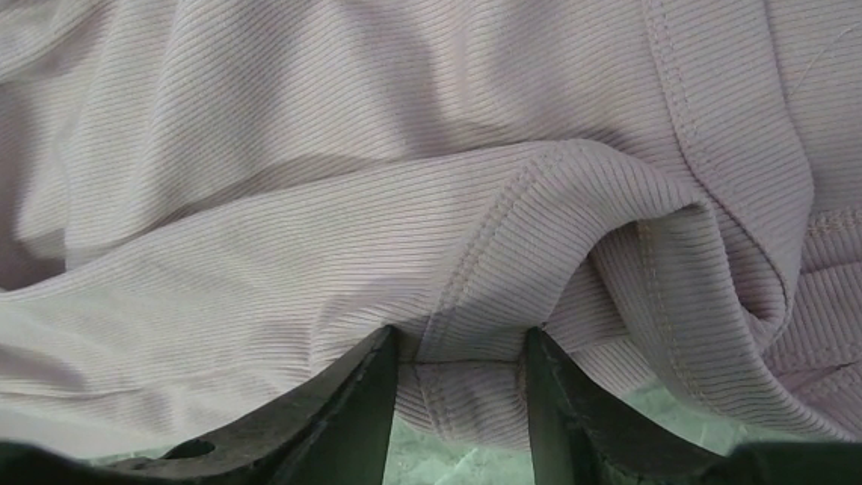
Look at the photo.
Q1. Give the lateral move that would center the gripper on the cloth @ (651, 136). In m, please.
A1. 0.046 to the right

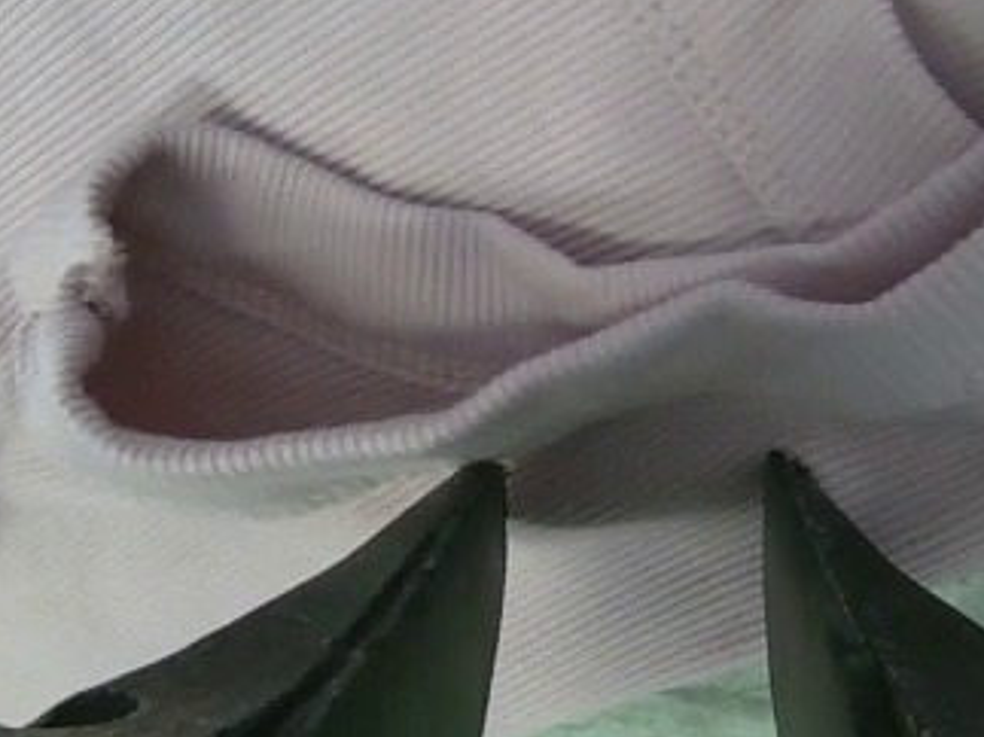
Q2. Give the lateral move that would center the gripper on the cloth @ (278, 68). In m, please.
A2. 0.042 to the left

